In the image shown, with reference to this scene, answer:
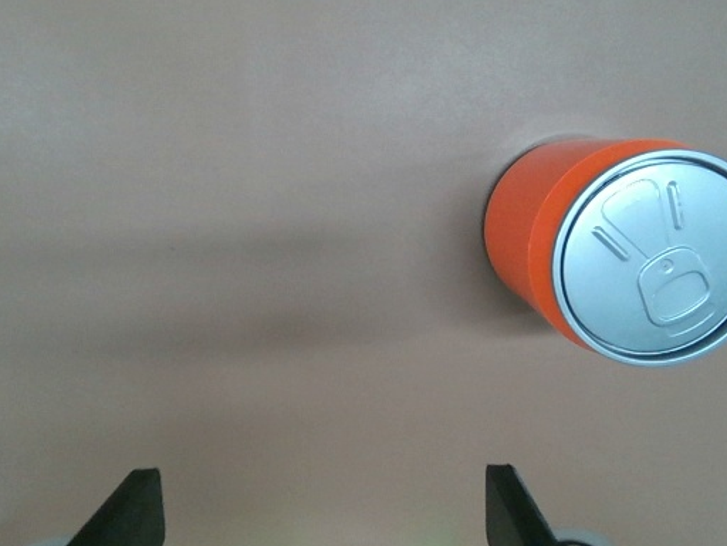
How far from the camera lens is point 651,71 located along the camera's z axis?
1.859 feet

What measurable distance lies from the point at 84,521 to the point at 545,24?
31.64 inches

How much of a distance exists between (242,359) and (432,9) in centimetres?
43.5

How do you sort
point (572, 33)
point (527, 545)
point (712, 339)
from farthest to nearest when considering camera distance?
1. point (572, 33)
2. point (712, 339)
3. point (527, 545)

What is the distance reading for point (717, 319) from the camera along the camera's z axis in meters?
0.426

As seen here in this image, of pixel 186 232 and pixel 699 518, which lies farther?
pixel 699 518

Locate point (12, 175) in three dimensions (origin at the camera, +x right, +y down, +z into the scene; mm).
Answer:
(-387, -107, 598)

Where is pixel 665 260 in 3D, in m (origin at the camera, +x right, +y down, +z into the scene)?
(0.227, -0.009, 0.412)

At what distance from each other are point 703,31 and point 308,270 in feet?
1.575

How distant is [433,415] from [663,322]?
12.21 inches

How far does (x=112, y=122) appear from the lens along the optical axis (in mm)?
585

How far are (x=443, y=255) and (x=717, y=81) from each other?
335 millimetres

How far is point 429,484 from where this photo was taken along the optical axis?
0.683 metres

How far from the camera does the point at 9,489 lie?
69.3 centimetres

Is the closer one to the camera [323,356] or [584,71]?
[584,71]

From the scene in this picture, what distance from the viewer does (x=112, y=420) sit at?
26.29 inches

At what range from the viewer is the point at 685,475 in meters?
0.675

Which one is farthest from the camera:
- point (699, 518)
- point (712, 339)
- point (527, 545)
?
point (699, 518)

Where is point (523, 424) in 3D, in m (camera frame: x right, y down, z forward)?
(0.193, 0.183, 0.662)

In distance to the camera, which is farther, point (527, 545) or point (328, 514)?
point (328, 514)

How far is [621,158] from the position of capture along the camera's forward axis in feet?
1.328

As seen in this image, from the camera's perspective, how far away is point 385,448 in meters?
0.672

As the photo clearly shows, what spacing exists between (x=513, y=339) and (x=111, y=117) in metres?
0.508
